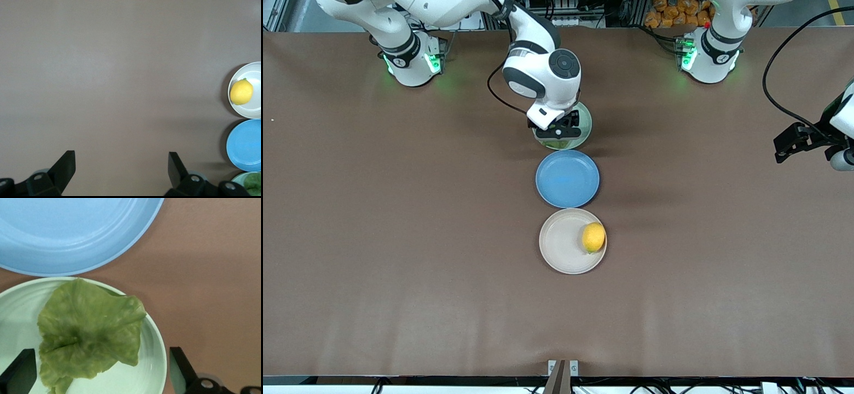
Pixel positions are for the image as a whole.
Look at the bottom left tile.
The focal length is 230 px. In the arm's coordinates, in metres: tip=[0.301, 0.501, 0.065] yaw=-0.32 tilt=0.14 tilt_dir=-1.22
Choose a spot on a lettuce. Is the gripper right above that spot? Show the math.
Lettuce: at (88, 332)
Going straight down, the gripper lands at: (103, 339)
Offset right in the picture ≈ -0.011 m
Offset up in the picture ≈ 0.006 m
Picture right, in the arm's axes = (cos(yaw), sin(yaw)) = (cos(-0.32), sin(-0.32)) = (0.949, -0.315)
Picture up, in the arm's axes = (-sin(yaw), cos(yaw)) = (0.315, 0.949)
Move = offset right × picture right + offset up × picture up = -0.011 × (0.949, -0.315) + 0.006 × (0.315, 0.949) = (-0.009, 0.009) m
Goal = tip + move = (0.301, 0.501) + (-0.009, 0.009) = (0.292, 0.510) m
Length of the move = √((-0.009)² + 0.009²) = 0.013 m
Lined up (within 0.02 m)? 0.013 < 0.02, so yes
